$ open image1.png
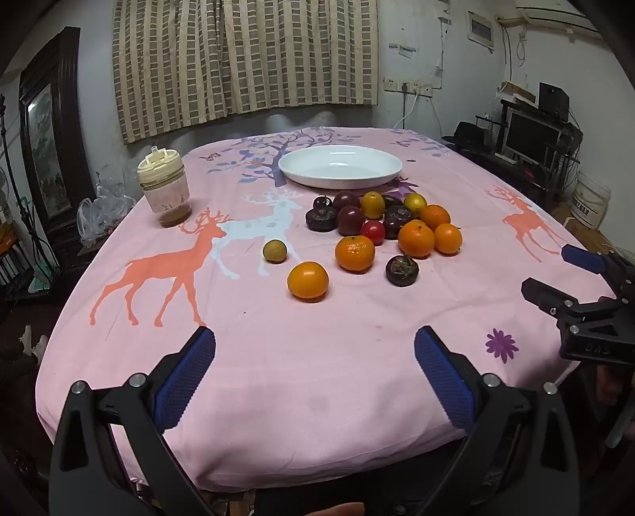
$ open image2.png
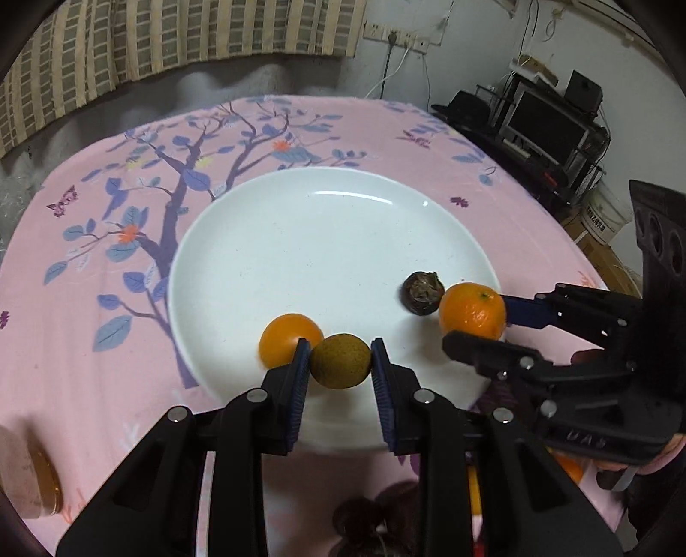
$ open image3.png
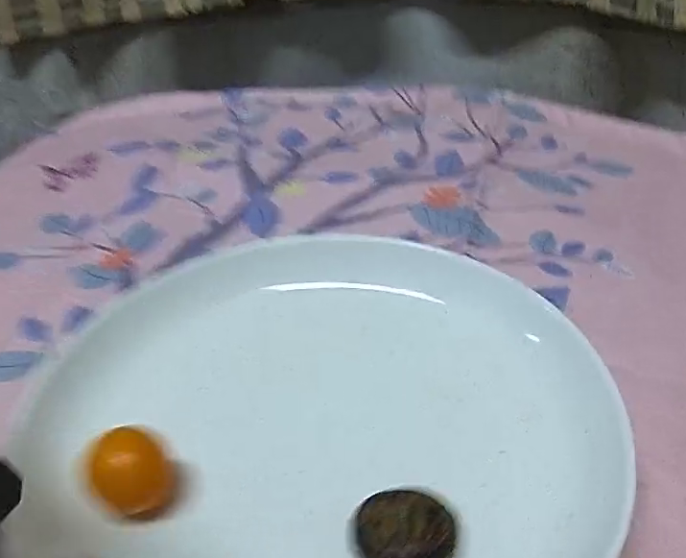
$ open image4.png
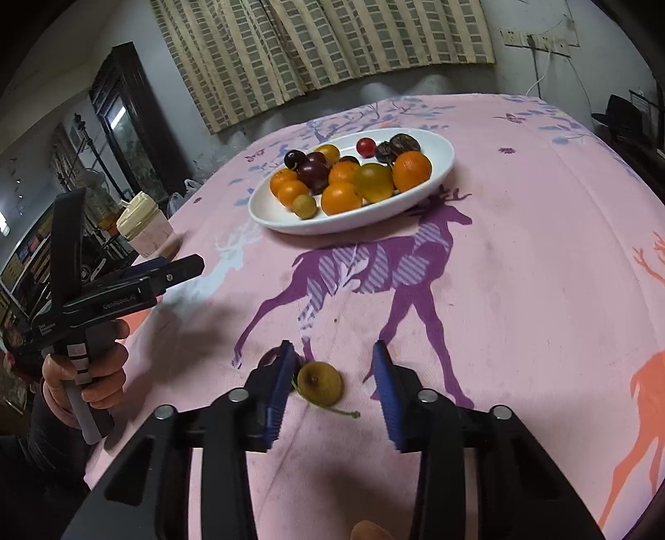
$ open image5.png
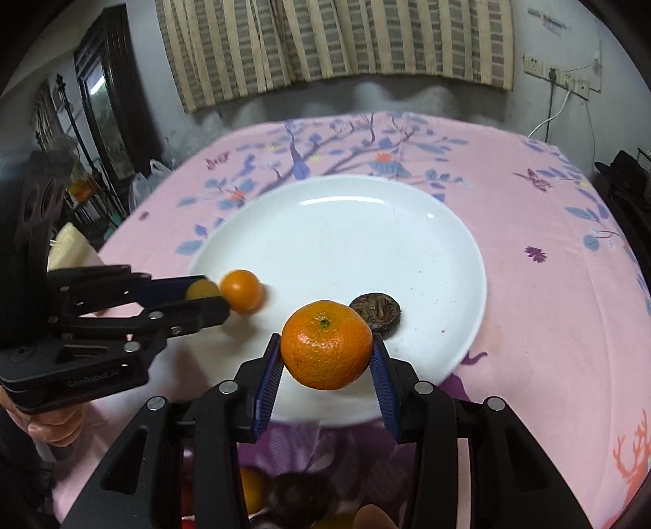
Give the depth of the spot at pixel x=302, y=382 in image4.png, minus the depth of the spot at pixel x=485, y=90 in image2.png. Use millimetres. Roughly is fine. -826
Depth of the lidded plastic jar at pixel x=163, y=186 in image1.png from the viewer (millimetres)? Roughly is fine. 319
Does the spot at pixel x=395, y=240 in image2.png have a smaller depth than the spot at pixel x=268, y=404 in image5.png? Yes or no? No.
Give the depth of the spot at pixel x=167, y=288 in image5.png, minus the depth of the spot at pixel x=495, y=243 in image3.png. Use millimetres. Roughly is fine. -235
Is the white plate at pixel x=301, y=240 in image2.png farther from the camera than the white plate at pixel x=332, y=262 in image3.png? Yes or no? No.
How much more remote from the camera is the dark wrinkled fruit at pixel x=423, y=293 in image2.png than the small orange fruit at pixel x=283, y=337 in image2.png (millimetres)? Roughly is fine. 51
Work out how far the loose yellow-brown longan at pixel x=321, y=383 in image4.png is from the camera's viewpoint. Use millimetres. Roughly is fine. 129
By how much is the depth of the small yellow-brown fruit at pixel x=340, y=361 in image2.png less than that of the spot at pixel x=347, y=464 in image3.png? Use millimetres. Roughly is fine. 125
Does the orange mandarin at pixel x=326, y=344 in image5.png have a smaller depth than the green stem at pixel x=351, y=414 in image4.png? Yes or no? Yes.
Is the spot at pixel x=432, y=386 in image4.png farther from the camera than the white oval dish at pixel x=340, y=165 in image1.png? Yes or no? No.
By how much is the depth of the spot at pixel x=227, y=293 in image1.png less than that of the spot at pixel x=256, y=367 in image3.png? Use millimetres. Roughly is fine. 40
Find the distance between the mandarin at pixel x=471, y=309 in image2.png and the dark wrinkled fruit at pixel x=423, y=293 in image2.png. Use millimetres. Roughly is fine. 63
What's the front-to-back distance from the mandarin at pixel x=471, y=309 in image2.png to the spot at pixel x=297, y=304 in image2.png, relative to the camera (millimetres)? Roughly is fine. 63
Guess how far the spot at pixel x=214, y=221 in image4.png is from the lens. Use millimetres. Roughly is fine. 390
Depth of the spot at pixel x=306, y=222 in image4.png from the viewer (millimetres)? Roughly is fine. 207
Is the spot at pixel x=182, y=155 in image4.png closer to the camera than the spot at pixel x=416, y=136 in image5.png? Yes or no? No.
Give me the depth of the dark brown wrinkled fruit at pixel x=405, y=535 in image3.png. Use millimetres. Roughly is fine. 182
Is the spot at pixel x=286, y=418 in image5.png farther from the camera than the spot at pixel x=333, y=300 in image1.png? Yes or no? No.
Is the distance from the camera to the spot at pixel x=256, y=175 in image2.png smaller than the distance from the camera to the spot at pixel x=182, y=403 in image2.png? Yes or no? No.
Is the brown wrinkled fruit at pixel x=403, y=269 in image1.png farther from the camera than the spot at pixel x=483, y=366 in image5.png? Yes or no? Yes.
